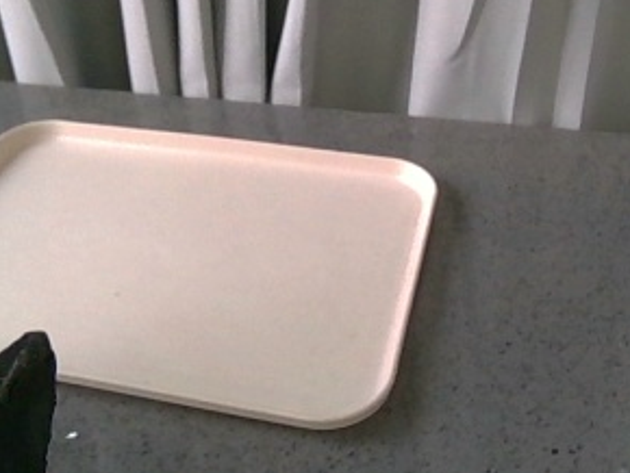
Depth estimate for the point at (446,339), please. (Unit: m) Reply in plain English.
In camera coordinates, the point at (446,339) has a depth of 0.446 metres.
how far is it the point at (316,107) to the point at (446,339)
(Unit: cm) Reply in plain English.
Taking depth into account, the point at (316,107) and the point at (446,339) are 26.4 centimetres apart.
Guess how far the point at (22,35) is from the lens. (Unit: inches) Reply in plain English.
Along the camera's viewing axis, the point at (22,35) is 26.2 inches out.
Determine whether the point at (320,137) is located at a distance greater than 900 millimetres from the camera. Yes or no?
No
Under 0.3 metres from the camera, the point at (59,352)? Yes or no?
No
